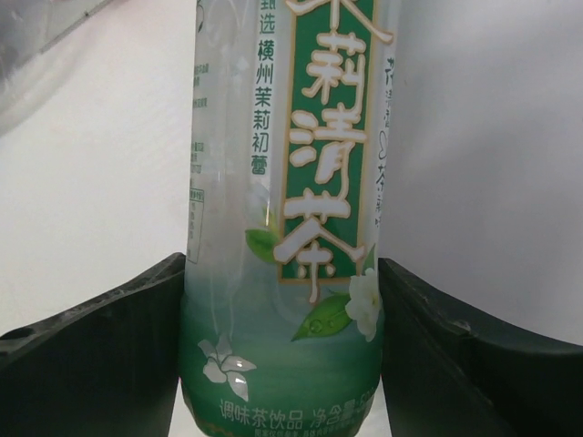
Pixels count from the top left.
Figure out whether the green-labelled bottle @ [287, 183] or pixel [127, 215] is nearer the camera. the green-labelled bottle @ [287, 183]
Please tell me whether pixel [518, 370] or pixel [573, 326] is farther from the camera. pixel [573, 326]
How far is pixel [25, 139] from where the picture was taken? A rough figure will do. 0.19 meters
